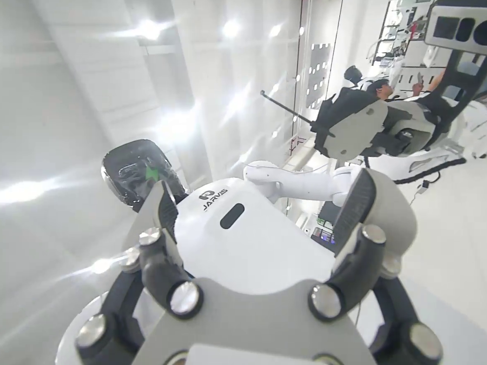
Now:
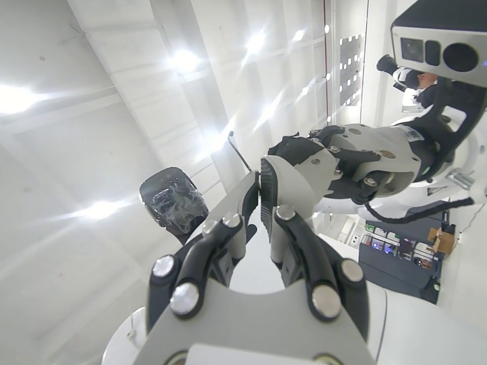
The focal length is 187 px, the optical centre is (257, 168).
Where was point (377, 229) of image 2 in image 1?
[327, 223]
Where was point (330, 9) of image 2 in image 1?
[306, 12]
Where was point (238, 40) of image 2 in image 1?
[213, 20]
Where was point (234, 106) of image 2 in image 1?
[203, 91]
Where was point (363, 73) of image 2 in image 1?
[328, 81]
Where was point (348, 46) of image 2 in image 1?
[318, 52]
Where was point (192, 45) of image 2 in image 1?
[159, 14]
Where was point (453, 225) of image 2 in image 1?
hidden
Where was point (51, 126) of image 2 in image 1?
out of view
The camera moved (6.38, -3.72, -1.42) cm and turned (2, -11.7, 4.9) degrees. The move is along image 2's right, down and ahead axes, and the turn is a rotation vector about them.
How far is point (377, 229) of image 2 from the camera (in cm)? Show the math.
Match in image 1: (327, 223)
Lens distortion: small
Without the rotation = (327, 223) rotated by (-2, 11.7, -4.9) degrees = (382, 228)
Disparity in x = 382 − 377 = 5 px, too small to triangulate
Depth ≈ 429.8 cm
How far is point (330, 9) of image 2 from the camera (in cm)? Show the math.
Match in image 1: (306, 12)
Lens distortion: small
Without the rotation = (306, 12) rotated by (-2, 11.7, -4.9) degrees = (333, 7)
Disparity in x = 333 − 330 = 3 px, too small to triangulate
Depth ≈ 560.1 cm
